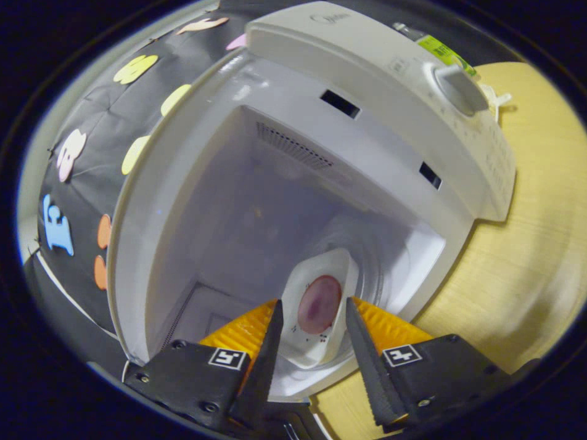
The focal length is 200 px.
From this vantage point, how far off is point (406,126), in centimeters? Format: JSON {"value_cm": 8.6}
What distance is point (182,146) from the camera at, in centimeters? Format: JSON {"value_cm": 8.0}
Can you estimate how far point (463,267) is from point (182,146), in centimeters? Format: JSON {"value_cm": 23.2}
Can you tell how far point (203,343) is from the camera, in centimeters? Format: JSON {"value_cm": 7.1}
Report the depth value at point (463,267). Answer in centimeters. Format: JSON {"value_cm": 12.4}
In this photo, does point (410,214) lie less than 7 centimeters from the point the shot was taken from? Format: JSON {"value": false}
